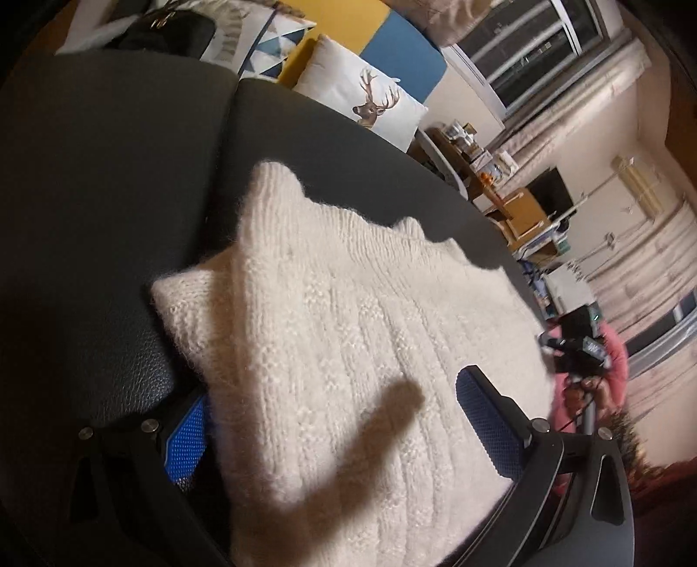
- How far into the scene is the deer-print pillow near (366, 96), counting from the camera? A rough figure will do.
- 70cm
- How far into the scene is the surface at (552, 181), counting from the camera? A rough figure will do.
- 186cm
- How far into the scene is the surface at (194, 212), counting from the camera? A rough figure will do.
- 15cm
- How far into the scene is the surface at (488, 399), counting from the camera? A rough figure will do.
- 8cm
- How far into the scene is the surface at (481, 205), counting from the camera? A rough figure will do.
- 182cm
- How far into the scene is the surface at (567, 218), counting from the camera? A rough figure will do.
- 183cm
